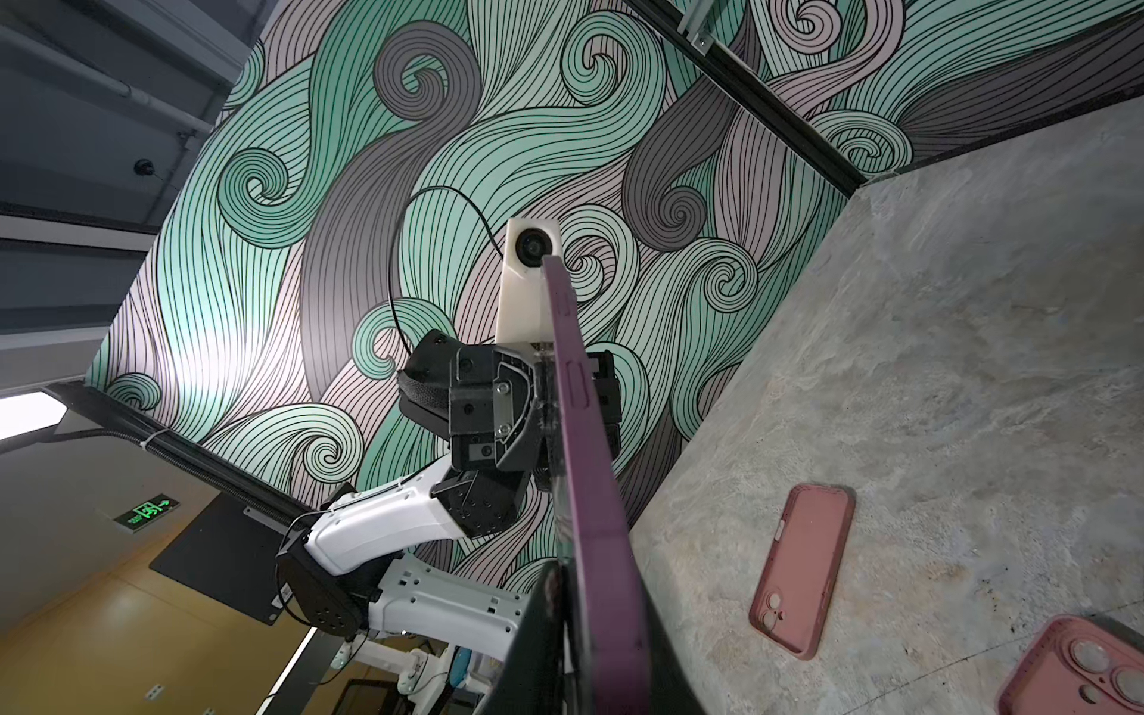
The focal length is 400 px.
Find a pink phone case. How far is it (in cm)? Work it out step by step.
Location: (796, 584)
Edges: (767, 559), (835, 577)
Apparent span = sqrt((835 - 767)^2 + (577 - 559)^2) = 70 px
Real span ≈ 7.2 cm
Distance = focal length * real span / apparent span = 400 * 7.2 / 70 = 41.1 cm
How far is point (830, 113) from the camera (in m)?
0.651
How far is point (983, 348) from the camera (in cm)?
36.2
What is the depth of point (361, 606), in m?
0.436
